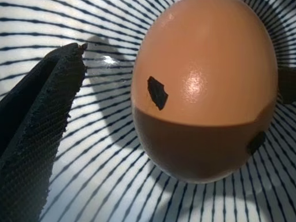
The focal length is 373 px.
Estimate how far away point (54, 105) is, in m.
0.100
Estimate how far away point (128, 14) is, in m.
0.125
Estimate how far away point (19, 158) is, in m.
0.081
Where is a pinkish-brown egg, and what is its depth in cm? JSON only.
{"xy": [206, 87], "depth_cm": 8.9}
